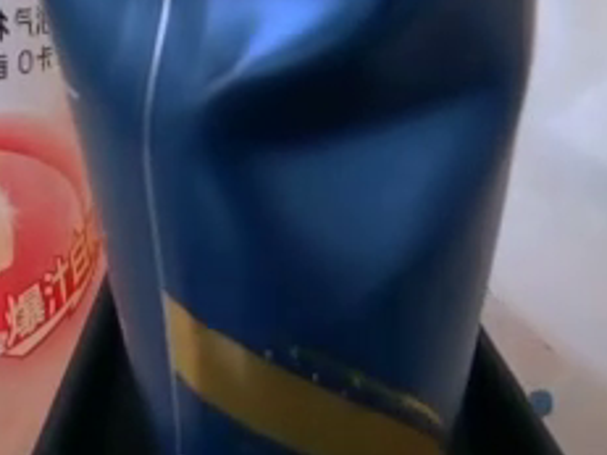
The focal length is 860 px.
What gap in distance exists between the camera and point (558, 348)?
0.23 m

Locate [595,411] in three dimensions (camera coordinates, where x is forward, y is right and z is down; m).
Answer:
(0.225, 0.073, 0.047)

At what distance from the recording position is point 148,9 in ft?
0.16

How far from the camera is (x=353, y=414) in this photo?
0.201 feet

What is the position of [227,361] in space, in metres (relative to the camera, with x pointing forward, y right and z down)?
(0.058, -0.005, 0.009)

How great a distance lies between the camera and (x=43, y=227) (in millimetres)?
174

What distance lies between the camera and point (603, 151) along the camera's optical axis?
215 mm

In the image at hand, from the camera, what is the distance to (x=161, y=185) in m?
0.05

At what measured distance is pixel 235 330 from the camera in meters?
0.06

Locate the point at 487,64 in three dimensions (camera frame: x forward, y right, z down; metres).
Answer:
(0.054, 0.011, -0.010)

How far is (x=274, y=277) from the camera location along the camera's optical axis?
0.06 metres

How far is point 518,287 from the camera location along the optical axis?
232mm
